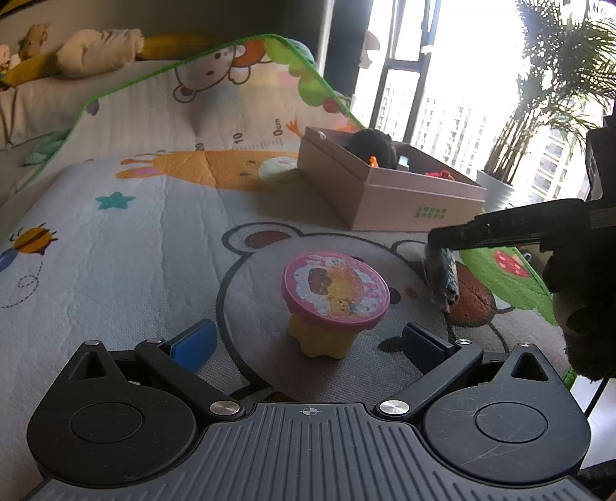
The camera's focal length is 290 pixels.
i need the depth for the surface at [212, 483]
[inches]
That's 1.4 inches.
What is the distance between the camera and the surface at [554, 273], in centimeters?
The depth is 14.8 centimeters.
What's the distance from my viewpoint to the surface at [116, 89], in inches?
22.2 inches.
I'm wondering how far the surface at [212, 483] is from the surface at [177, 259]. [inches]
Just about 7.2 inches.
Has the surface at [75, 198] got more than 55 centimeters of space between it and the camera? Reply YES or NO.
NO
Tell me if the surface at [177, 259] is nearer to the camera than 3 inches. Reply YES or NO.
NO
